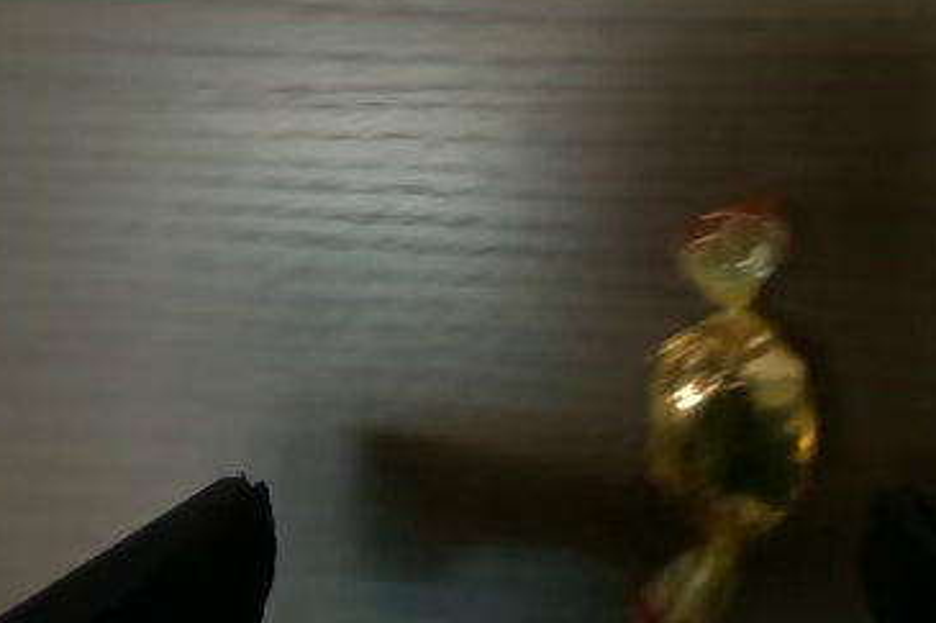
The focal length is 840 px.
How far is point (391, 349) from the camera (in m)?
0.115
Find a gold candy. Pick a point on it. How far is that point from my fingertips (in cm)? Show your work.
Where the fingertips would meet: at (580, 489), depth ~ 9.9 cm
Gold candy: at (729, 414), depth ~ 10.8 cm
Ahead = object depth - fingertip depth = 10.8 - 9.9 = 0.9 cm
Right of the fingertips ~ 1.9 cm
Down from the fingertips ~ -0.7 cm
Distance = sqrt(ahead**2 + right**2 + down**2) = sqrt(0.9**2 + 1.9**2 + (-0.7)**2) = 2.2 cm
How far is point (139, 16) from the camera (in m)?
0.115
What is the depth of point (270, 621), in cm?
11.8
